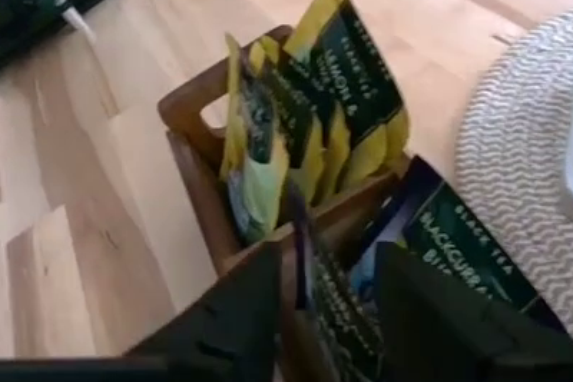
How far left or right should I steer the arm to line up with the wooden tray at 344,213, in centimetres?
Right 0.7 cm.

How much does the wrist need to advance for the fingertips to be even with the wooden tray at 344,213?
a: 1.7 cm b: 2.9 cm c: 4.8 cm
c

